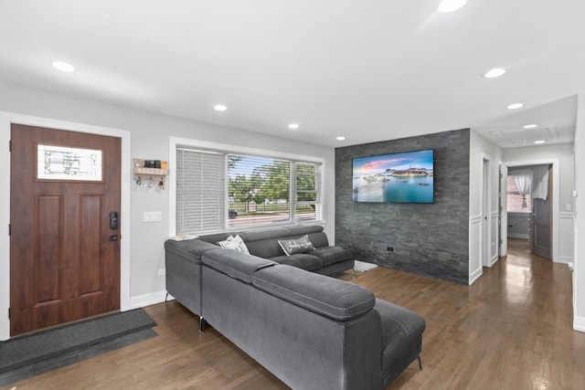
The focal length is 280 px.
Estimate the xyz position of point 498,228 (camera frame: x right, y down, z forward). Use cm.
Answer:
(465, 76, 623)

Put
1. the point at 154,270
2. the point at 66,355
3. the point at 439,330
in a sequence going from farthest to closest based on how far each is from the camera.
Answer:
the point at 154,270, the point at 439,330, the point at 66,355

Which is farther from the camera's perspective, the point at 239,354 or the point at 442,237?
the point at 442,237

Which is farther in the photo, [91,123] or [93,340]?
[91,123]

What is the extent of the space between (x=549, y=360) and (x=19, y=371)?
4.45 meters

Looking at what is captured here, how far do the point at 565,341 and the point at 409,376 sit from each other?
184 centimetres

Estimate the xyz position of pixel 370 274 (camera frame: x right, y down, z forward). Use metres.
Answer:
(1.41, 1.43, 4.97)

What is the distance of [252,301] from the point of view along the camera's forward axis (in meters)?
2.10

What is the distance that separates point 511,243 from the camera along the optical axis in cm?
805

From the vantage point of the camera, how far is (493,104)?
10.6 feet

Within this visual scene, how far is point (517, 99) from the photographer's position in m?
3.05

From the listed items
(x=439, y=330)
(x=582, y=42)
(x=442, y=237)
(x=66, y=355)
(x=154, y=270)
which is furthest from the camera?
(x=442, y=237)

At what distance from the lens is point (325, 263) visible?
4.42 m

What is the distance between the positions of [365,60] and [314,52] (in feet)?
1.40

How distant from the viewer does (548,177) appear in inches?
236

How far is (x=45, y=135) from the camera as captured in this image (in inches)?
114

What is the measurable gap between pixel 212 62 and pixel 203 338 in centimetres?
257

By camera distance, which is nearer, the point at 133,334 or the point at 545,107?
the point at 133,334

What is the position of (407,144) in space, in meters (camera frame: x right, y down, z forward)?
(2.14, -0.94, 5.15)

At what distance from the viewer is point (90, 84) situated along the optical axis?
8.93 feet

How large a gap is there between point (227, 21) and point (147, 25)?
518 mm

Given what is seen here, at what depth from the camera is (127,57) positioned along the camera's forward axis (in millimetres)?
2176

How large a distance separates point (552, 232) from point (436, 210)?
3.26m
